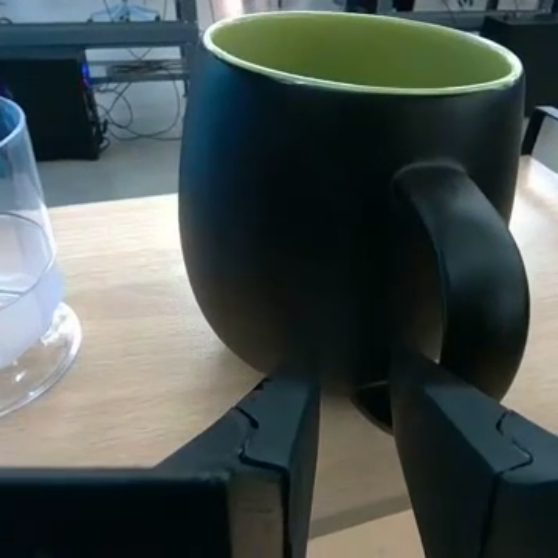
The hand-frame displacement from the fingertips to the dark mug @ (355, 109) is 0.2 centimeters left, 5.4 centimeters up and 1.8 centimeters forward.
